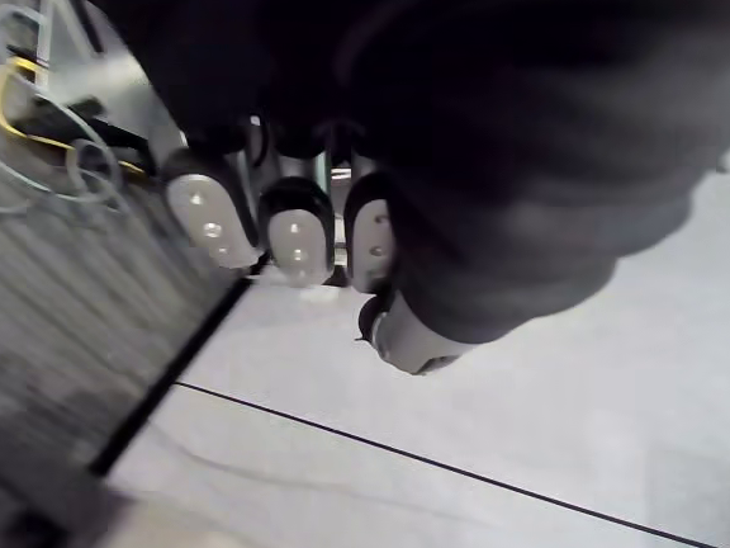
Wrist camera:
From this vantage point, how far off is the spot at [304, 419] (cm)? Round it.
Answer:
approximately 69 cm
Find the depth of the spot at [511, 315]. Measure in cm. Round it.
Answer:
approximately 8 cm
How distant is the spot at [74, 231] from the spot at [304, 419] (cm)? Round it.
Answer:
approximately 54 cm
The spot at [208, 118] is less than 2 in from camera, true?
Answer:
no
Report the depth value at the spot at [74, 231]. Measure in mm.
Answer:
approximately 690 mm
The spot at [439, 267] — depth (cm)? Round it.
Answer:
approximately 8 cm
